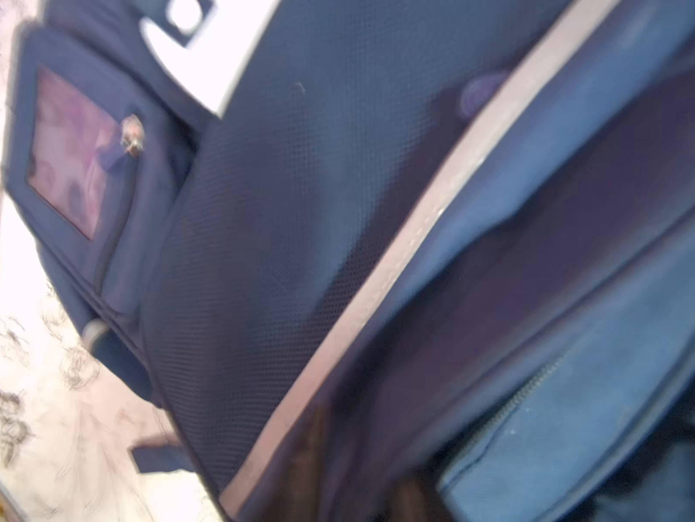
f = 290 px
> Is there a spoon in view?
No, there isn't.
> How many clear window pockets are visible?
Just one.
> Which is farther from the spot the photo was taken from, point [110, 214] or point [640, 328]?
Point [110, 214]
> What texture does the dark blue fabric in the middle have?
It has a fine, mesh-like woven texture.
> What's the depth to the bag at [315, 225] in millimeters?
108mm
